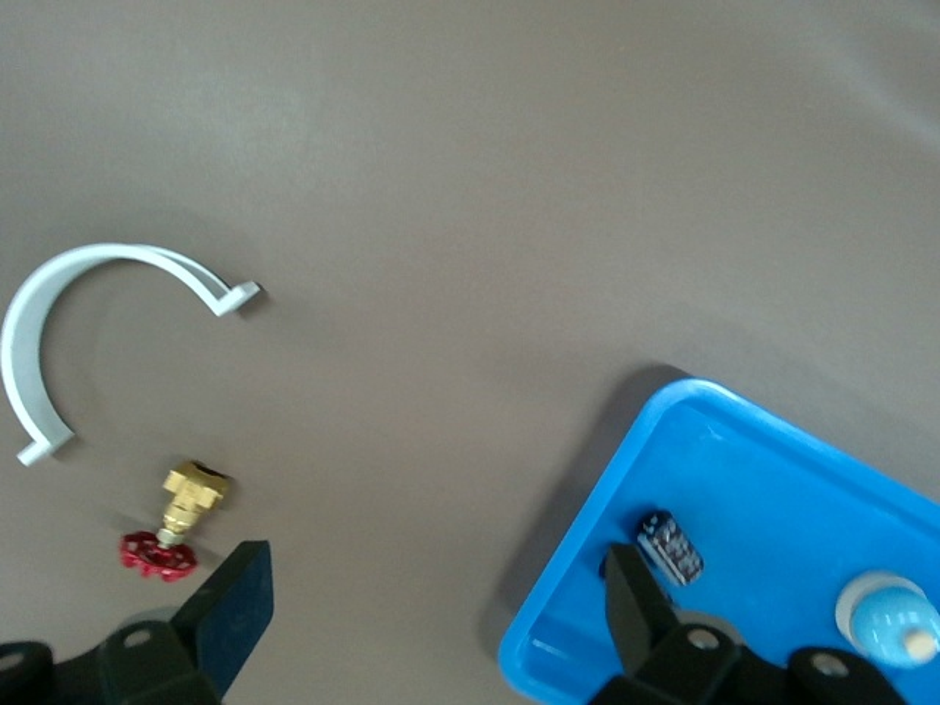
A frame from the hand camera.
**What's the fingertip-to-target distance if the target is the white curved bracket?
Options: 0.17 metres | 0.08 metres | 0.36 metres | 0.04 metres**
0.36 metres

